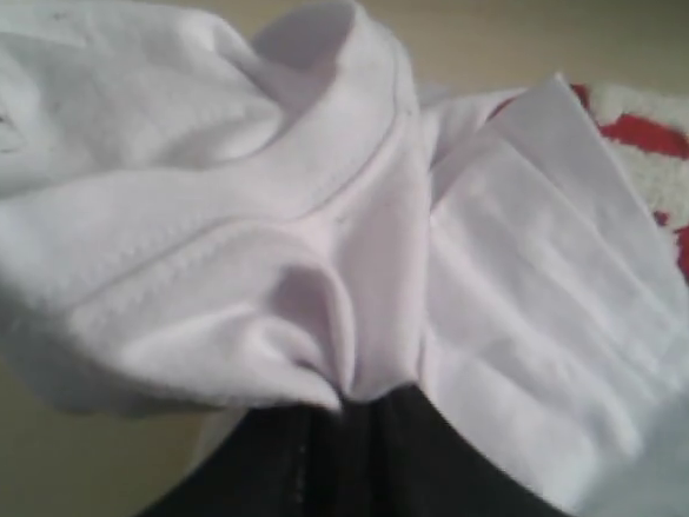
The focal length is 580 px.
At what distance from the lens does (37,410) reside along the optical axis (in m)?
0.193

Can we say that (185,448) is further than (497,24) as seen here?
No

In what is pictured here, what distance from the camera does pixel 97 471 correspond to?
191mm

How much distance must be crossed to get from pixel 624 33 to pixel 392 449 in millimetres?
263

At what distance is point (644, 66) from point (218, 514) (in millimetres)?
277

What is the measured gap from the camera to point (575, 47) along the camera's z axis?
0.264 metres

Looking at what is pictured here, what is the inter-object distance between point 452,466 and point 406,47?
0.707 feet

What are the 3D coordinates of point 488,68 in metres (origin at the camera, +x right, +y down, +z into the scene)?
(0.063, -0.084, 0.255)

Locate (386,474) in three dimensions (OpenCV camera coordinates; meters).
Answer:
(0.005, 0.027, 0.074)

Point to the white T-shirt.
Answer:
[312,246]

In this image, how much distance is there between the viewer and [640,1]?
27.6 centimetres

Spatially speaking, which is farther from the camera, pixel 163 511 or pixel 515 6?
pixel 515 6

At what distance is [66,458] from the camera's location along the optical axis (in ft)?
0.625

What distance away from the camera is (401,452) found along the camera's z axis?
0.077 metres

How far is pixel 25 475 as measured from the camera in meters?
0.187

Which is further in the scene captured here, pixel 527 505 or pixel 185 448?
pixel 185 448

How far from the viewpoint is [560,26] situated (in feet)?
0.874

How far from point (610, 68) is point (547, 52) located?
3.0 cm
